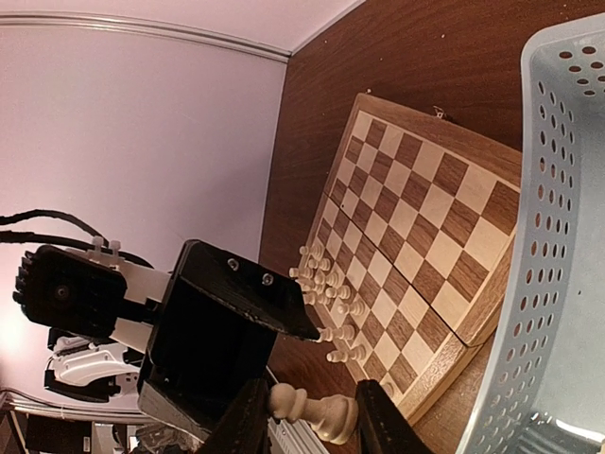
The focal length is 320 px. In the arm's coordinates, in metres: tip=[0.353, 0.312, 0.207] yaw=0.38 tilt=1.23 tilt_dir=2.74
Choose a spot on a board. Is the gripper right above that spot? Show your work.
Board: at (414, 221)
Where the gripper would land: (501, 354)
Offset right in the picture ~ -0.108 m
Offset up in the picture ~ 0.112 m
Picture right, in the arm's axes = (cos(yaw), sin(yaw)) = (cos(0.38), sin(0.38)) = (0.929, 0.371)
Picture up, in the arm's axes = (-sin(yaw), cos(yaw)) = (-0.371, 0.929)
Move = offset right * picture right + offset up * picture up = -0.108 * (0.929, 0.371) + 0.112 * (-0.371, 0.929) = (-0.142, 0.064) m
New position = tip + move = (0.353, 0.312) + (-0.142, 0.064) = (0.211, 0.376) m
Length of the move = sqrt((-0.142)**2 + 0.064**2) = 0.156 m
Lined up (within 0.02 m)? 0.156 >= 0.02, so no
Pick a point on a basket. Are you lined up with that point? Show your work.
Basket: at (541, 399)
Where the gripper would land: (501, 354)
Offset right in the picture ~ -0.010 m (measured parallel to the ground, though from here the point appears right of the landing spot)
Offset up in the picture ~ -0.048 m
Picture right, in the arm's axes = (cos(yaw), sin(yaw)) = (cos(0.38), sin(0.38)) = (0.929, 0.371)
Picture up, in the arm's axes = (-sin(yaw), cos(yaw)) = (-0.371, 0.929)
Move = offset right * picture right + offset up * picture up = -0.010 * (0.929, 0.371) + (-0.048) * (-0.371, 0.929) = (0.009, -0.048) m
New position = tip + move = (0.353, 0.312) + (0.009, -0.048) = (0.362, 0.264) m
Length of the move = sqrt(0.009**2 + (-0.048)**2) = 0.049 m
Lined up (within 0.02 m)? 0.049 >= 0.02, so no
